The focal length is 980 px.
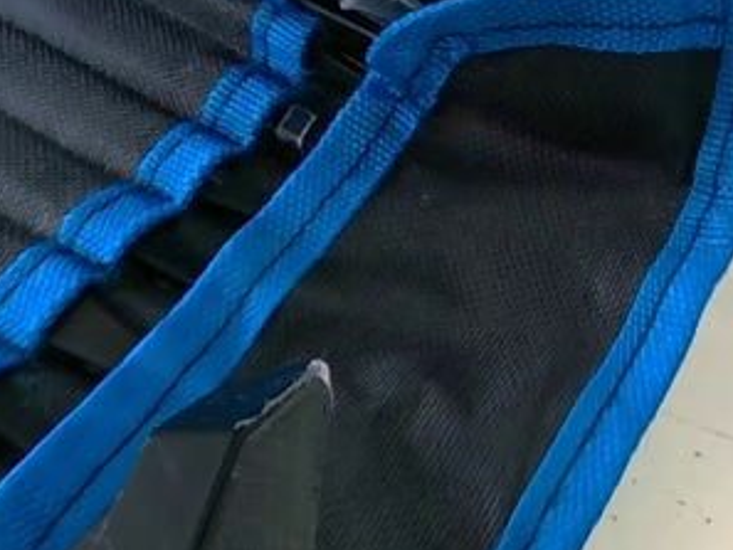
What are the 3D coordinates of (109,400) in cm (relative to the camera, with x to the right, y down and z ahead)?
(-3.5, 1.7, 13.8)

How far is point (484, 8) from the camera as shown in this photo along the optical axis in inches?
6.31

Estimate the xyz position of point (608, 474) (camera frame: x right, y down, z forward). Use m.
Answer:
(0.036, 0.030, 0.143)

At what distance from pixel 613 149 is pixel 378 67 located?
0.04 metres

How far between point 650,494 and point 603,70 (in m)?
0.07

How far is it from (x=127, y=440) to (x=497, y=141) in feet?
0.27

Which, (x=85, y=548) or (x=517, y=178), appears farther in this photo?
(x=517, y=178)

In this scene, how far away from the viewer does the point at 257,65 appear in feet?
0.59

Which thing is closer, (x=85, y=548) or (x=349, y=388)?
(x=85, y=548)

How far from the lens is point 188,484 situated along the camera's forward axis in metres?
0.07

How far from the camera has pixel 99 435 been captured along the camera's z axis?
0.14 m

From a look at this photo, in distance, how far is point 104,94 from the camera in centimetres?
17.7

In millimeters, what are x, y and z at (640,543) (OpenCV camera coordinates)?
(42, 42, 146)

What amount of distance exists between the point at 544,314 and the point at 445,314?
0.054 feet

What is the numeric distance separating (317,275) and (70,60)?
0.06 metres

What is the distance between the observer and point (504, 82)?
16.8 cm

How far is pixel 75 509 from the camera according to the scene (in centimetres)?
13.0

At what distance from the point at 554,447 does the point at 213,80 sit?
0.09 metres

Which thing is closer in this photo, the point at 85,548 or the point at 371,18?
the point at 85,548

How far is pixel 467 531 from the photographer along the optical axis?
5.43 inches

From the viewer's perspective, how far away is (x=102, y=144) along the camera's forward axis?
0.557ft
